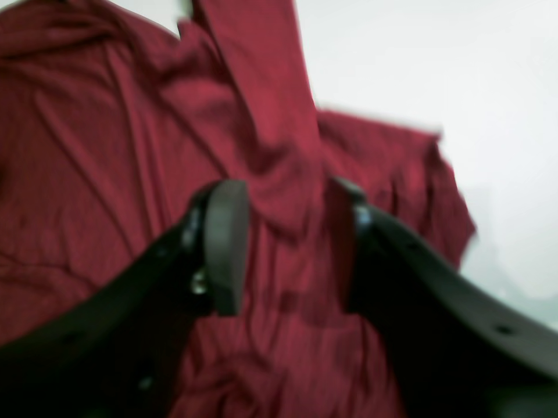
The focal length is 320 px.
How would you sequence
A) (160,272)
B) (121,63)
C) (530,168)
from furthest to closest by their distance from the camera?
(121,63) > (530,168) > (160,272)

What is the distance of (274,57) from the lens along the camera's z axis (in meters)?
0.270

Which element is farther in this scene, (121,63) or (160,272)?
(121,63)

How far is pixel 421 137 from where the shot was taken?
0.234 metres

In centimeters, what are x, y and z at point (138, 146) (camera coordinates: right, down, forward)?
(-11.8, -5.2, 26.9)

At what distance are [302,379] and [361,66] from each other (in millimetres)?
239

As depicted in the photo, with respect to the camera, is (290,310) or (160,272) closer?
(160,272)

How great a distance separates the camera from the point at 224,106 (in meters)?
0.269

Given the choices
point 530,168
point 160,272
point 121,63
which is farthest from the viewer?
point 121,63

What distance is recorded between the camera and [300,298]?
23.1 cm

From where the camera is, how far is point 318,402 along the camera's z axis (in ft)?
0.701

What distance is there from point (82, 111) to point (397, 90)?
27.8 cm

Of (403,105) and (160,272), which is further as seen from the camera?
(403,105)

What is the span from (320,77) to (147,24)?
17.3 cm

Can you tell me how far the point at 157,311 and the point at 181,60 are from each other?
0.268 meters

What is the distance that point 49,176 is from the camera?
289 millimetres

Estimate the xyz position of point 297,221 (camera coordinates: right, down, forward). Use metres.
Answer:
(0.014, 0.009, 0.238)

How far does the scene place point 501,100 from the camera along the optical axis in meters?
0.228

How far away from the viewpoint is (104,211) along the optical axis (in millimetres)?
272

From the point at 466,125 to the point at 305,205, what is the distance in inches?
5.16

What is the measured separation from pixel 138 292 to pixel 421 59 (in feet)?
0.866

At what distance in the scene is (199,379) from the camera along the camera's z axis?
23.1cm

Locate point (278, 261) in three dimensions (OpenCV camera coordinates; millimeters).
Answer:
(-1, 39, 238)
